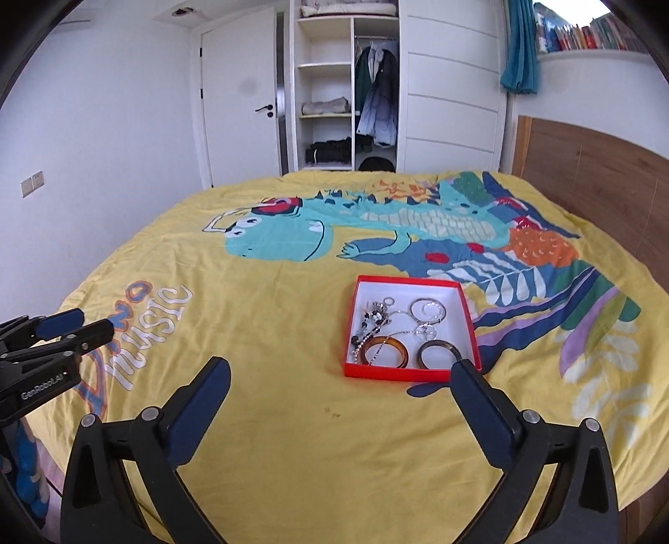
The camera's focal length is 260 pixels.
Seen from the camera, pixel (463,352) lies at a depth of 379 mm.
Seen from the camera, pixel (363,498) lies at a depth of 219 mm.
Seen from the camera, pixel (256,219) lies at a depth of 823 mm.
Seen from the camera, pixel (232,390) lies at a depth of 339 mm.
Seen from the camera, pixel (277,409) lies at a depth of 319 mm.
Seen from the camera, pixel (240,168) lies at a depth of 2061 mm.
